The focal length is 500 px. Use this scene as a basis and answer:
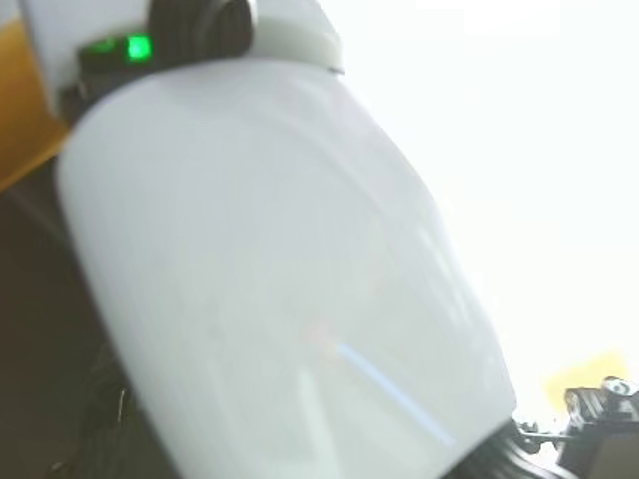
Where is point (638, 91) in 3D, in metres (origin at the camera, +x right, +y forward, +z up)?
(0.312, 0.465, 0.147)

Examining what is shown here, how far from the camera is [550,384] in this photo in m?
0.34

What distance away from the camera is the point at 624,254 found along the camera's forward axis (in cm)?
52.3

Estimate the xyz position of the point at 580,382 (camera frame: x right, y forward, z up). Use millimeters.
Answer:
(187, 324, -102)

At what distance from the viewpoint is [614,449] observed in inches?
67.87

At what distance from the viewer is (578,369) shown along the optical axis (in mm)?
329

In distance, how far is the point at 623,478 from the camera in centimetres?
167.1

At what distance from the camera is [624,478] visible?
5.476ft

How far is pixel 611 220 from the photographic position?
0.50 meters

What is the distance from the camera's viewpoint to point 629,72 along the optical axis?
45.5cm

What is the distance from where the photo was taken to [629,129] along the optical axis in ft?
1.56

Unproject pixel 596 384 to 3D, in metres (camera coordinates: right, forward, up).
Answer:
(0.196, 0.317, -0.101)
